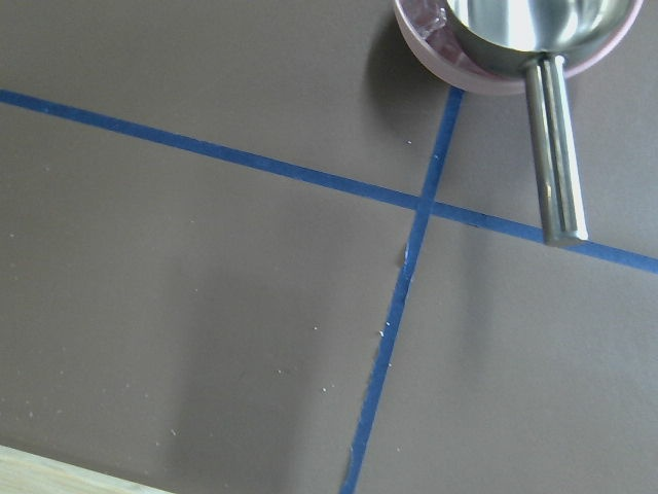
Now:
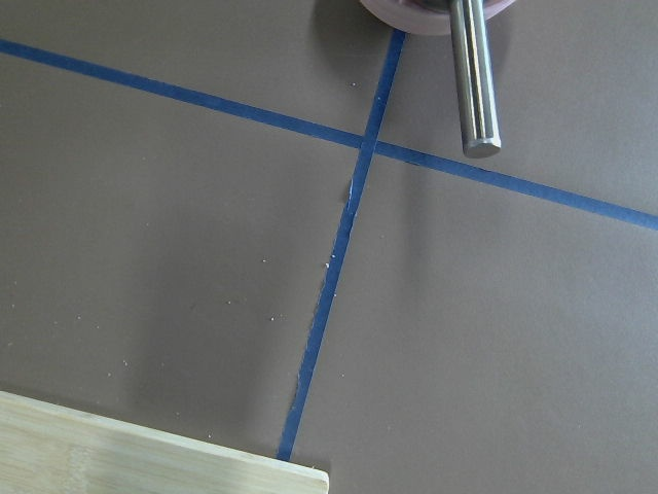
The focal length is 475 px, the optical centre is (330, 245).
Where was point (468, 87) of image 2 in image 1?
[549, 173]
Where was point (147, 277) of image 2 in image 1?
[195, 344]
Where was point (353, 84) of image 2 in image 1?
[408, 142]
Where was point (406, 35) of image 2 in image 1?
[466, 92]
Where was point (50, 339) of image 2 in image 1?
[99, 406]
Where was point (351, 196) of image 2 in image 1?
[406, 260]
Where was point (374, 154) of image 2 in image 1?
[431, 216]
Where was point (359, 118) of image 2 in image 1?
[415, 178]
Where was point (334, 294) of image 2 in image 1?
[389, 364]
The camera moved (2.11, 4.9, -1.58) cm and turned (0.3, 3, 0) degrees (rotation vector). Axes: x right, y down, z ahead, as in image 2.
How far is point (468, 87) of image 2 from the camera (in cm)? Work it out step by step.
Match in image 1: (549, 173)
Lens distortion: small
With the camera's turn undone = (549, 173) rotated by (-0.3, -3, 0) degrees = (519, 177)
Parallax in y = 177 - 87 = 90 px
Pixels from centre = 177 - 245 = -68 px
Depth = (focal length * move down - pixels from centre * move ahead) / parallax = (475 * 4.9 - (-68) * (-1.58)) / 90 = (2327.5 - 107.44) / 90 = 2220.06 / 90 = 24.7 cm
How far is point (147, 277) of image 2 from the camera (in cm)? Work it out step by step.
Match in image 1: (195, 344)
Lens distortion: small
With the camera's turn undone = (195, 344) rotated by (-0.3, -3, 0) degrees = (168, 348)
Parallax in y = 348 - 277 = 71 px
Pixels from centre = 348 - 245 = 103 px
Depth = (focal length * move down - pixels from centre * move ahead) / parallax = (475 * 4.9 - 103 * (-1.58)) / 71 = (2327.5 - (-162.74)) / 71 = 2490.24 / 71 = 35.1 cm
